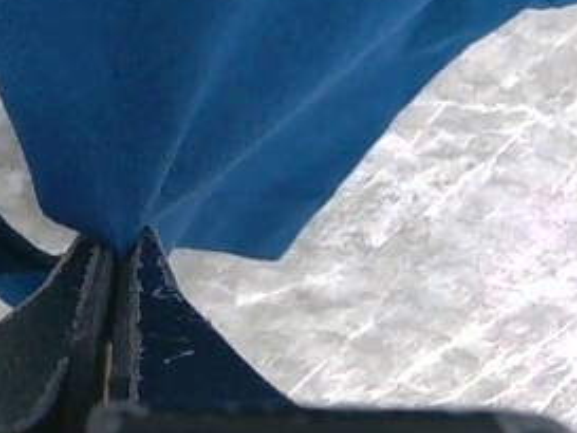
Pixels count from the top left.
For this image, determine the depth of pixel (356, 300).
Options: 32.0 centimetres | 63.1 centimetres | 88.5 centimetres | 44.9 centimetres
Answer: 32.0 centimetres
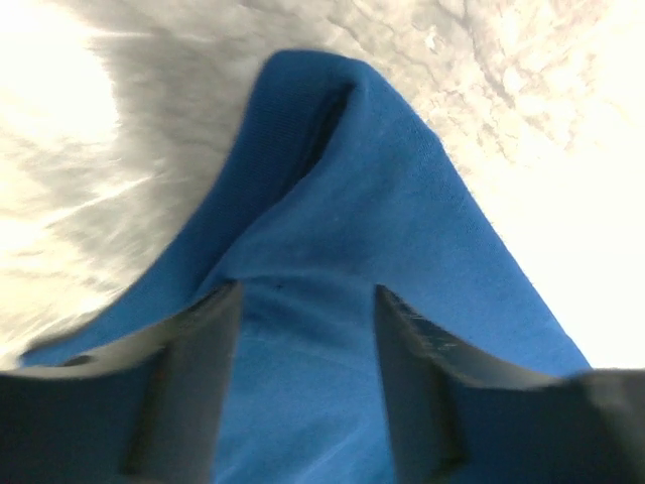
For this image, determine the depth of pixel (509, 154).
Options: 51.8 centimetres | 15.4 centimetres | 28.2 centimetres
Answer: 15.4 centimetres
